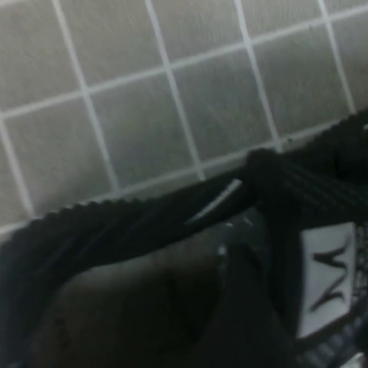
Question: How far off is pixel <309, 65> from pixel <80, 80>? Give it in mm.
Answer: 107

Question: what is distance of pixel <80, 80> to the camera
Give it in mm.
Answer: 206

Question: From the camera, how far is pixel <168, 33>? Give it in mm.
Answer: 212

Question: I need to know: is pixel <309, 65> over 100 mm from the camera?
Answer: Yes

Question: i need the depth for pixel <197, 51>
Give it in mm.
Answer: 214

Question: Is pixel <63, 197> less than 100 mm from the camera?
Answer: No

